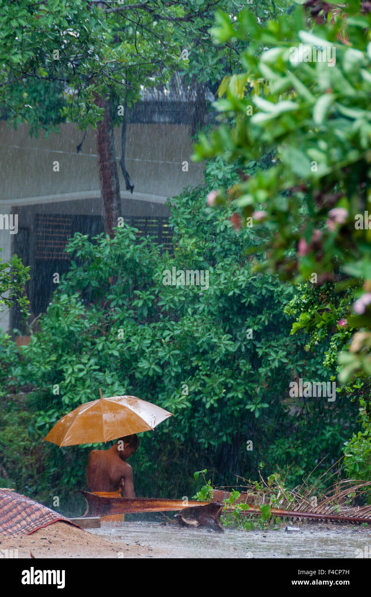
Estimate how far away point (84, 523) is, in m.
10.539
